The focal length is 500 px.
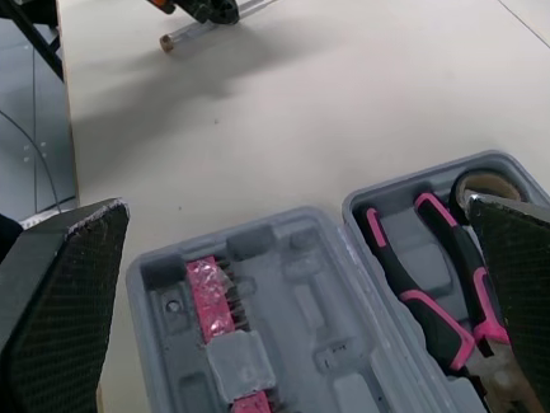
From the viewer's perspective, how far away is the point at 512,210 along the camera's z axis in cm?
8.9

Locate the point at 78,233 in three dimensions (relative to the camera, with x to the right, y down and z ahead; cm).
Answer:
(-3.0, 0.4, 7.6)

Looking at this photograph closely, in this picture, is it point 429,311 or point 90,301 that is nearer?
point 90,301

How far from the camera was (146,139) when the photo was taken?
0.358 meters

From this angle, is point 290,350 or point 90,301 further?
point 290,350

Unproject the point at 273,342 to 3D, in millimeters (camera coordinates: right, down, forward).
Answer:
(-1, 69, 260)

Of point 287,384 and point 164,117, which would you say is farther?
point 164,117

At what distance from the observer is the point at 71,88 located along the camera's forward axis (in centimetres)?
39.4

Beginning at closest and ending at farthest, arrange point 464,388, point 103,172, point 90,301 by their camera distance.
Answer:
point 90,301
point 464,388
point 103,172

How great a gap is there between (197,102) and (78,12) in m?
0.180

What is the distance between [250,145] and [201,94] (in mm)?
67

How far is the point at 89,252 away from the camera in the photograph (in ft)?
0.261

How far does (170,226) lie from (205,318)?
0.237 feet

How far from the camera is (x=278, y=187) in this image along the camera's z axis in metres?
0.327

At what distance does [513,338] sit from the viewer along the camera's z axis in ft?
0.296

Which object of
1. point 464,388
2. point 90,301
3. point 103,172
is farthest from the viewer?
point 103,172

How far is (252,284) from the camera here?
0.279 m

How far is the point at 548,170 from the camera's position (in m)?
0.330

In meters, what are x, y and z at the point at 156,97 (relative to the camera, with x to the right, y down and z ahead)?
(-0.092, -0.085, 0.382)

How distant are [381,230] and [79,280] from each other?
0.234 m

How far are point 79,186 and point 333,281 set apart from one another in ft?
0.607

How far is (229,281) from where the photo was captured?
0.276 metres

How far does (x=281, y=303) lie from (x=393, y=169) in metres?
0.122
